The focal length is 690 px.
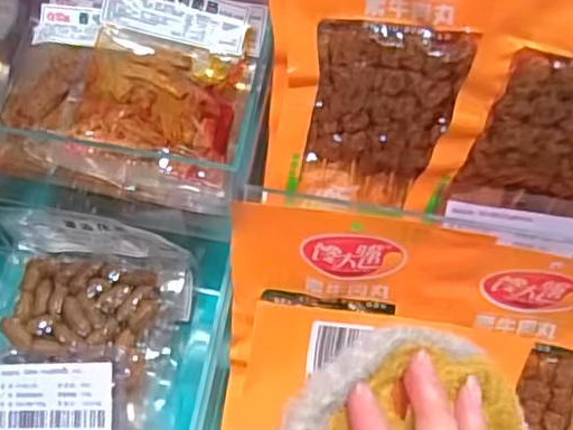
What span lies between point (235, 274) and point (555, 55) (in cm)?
24.2

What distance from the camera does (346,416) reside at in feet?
0.78

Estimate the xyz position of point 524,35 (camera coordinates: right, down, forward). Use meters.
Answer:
(0.136, -0.104, 0.422)

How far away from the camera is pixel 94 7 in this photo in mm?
537

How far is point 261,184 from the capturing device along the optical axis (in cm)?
52.0

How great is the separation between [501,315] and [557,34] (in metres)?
0.18

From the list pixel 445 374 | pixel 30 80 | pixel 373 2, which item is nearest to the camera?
pixel 445 374

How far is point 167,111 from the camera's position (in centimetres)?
48.6

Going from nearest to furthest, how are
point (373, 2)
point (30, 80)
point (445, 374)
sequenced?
1. point (445, 374)
2. point (373, 2)
3. point (30, 80)

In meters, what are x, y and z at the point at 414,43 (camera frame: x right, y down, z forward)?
(0.080, -0.109, 0.453)

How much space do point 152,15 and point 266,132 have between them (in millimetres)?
126

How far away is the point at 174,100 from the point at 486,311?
0.855 feet

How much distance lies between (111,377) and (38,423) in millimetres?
62

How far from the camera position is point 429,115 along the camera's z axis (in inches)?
18.24

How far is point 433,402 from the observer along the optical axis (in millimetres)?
256

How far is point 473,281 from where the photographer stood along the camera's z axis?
0.47m

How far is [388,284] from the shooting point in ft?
1.57

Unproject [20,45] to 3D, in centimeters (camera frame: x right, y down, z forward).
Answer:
(-21.3, -13.6, 53.0)

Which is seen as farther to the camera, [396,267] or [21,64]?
[21,64]

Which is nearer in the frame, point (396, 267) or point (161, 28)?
point (396, 267)

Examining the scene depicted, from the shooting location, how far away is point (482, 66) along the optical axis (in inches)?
16.81

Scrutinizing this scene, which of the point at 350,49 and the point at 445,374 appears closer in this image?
the point at 445,374

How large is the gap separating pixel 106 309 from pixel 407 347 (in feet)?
1.02
